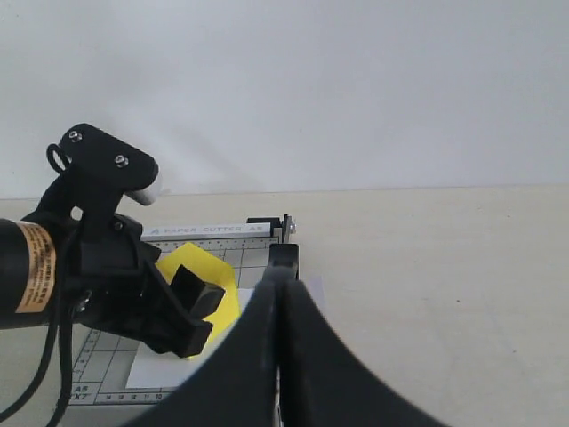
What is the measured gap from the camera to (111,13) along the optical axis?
1.734ft

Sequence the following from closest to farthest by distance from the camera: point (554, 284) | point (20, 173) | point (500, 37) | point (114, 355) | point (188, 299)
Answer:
point (188, 299) → point (114, 355) → point (554, 284) → point (500, 37) → point (20, 173)

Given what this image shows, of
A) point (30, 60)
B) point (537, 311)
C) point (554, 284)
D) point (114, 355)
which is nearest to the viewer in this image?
point (114, 355)

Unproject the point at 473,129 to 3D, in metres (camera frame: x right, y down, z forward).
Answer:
(0.255, -0.079, 0.584)

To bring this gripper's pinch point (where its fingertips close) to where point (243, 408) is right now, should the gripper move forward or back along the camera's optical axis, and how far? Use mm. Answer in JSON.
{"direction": "back", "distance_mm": 57}

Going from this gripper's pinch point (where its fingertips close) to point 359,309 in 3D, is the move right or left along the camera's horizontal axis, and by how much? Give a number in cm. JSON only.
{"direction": "right", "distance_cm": 8.2}

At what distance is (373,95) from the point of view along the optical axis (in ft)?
1.856

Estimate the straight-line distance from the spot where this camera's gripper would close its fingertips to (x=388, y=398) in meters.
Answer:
0.055

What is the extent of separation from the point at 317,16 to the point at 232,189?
0.274m

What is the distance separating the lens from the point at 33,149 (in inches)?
25.28

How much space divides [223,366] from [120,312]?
0.236 metres

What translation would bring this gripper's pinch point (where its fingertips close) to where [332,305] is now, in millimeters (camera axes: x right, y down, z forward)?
(55, 88, 341)

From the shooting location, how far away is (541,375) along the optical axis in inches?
15.06

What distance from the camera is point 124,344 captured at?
0.391 m

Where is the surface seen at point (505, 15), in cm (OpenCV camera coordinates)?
(25.5, -19.6, 50.3)

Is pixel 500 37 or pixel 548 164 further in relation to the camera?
pixel 548 164

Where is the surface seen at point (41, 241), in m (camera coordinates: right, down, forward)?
(-0.128, 0.028, 0.238)

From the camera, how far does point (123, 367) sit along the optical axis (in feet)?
1.217

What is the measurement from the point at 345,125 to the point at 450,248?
20.4cm

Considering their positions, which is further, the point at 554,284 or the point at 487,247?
the point at 487,247

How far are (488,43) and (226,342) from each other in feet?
1.782

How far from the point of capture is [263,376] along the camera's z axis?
74 millimetres

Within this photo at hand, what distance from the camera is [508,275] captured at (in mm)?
484

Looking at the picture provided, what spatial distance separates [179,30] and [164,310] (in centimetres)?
37.0

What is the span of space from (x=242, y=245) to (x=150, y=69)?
25.7 cm

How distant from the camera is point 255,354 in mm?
81
